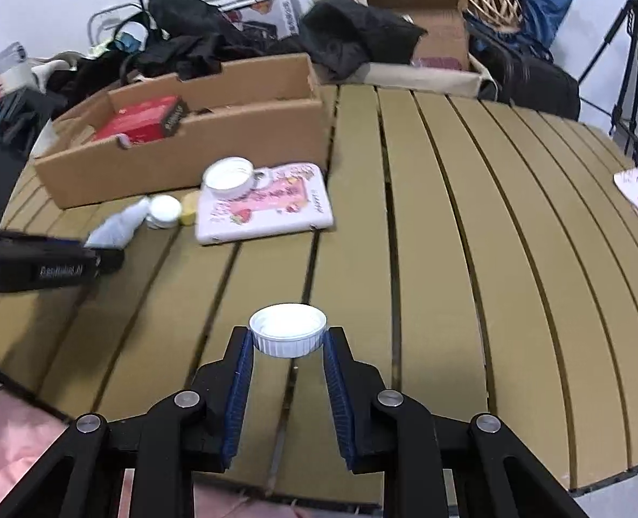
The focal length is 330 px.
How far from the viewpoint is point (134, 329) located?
198 mm

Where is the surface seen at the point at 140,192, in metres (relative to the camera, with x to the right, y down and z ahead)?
(-0.180, -0.068, 0.297)

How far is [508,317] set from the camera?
0.196 m

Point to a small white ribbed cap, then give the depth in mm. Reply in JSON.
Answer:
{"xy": [289, 330], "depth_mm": 118}

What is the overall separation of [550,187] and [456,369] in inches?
9.93

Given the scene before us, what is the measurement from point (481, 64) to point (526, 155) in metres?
0.346

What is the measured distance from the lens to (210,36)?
553 mm

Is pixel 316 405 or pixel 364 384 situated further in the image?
pixel 316 405

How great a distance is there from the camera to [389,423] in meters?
0.074

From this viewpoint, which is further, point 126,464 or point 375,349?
point 375,349

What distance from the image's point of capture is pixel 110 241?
226 mm

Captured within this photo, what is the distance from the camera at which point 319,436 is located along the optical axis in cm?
15.4

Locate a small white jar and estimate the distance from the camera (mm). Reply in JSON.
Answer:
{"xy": [165, 210], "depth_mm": 262}

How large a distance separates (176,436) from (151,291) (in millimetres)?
181

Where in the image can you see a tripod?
[633,47]

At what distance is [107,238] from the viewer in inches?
8.84

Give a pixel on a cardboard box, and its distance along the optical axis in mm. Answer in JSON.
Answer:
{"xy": [429, 15], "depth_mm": 517}

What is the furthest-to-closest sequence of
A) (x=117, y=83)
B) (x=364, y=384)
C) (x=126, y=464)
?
(x=117, y=83)
(x=364, y=384)
(x=126, y=464)

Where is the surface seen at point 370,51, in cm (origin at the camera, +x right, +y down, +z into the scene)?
(9.4, -34.0, 46.8)

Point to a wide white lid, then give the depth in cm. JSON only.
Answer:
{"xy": [229, 174], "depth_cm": 25.2}

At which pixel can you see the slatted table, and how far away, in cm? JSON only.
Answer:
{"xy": [483, 263], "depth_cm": 22.9}

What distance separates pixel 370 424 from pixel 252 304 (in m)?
0.147

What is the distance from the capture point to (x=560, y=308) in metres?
0.196
